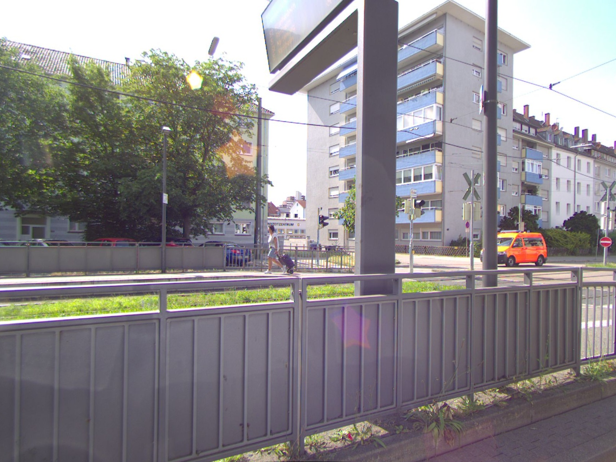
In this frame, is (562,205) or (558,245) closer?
(558,245)

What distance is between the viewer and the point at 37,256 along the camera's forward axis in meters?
11.0

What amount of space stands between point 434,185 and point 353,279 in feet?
85.4

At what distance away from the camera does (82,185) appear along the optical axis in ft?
75.5

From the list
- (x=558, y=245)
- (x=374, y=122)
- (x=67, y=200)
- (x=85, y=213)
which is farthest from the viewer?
(x=558, y=245)

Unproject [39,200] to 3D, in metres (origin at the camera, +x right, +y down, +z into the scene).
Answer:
(-13.50, -1.48, 19.14)

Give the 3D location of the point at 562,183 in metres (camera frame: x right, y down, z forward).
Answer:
(35.72, -6.34, 53.19)

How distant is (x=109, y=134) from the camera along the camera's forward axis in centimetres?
2112

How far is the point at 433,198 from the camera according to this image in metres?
37.6

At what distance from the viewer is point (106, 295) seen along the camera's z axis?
28.6ft

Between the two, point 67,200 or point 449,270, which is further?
point 67,200

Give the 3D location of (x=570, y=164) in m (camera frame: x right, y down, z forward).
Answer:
(37.68, -9.10, 54.42)

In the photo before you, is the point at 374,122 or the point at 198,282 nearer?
the point at 374,122

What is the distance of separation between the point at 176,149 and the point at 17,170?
8.39m

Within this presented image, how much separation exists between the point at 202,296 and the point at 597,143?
3459 inches

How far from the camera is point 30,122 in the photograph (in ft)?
61.9

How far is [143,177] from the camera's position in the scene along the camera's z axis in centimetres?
2047

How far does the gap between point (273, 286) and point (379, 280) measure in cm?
417

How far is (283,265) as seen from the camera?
13168mm

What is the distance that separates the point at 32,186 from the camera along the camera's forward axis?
19627 mm

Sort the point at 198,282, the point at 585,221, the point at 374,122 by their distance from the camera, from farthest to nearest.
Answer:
the point at 585,221 > the point at 198,282 > the point at 374,122

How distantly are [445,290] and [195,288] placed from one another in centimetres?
678

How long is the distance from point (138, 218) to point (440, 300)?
22.0m
